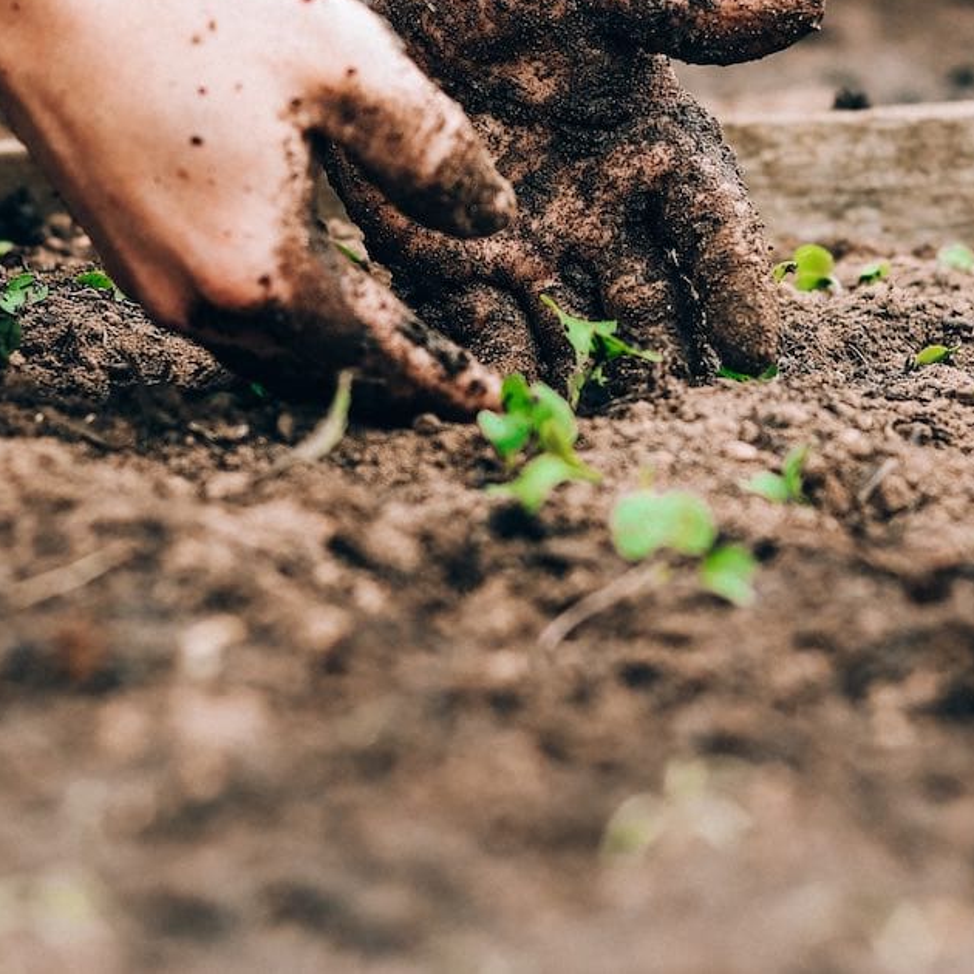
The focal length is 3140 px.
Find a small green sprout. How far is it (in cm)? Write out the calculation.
Position in the image: (682, 537)
Opposite edges: (619, 501), (753, 583)
Size in pixels = sqrt((753 - 619)**2 + (583 - 501)**2) = 157 px
Actual size ~ 4.1 cm
Depth = focal length * actual size / size in pixels = 3140 * 4.1 / 157 = 82.0 cm
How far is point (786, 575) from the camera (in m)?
0.815
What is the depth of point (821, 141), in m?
1.222
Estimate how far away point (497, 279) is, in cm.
100.3
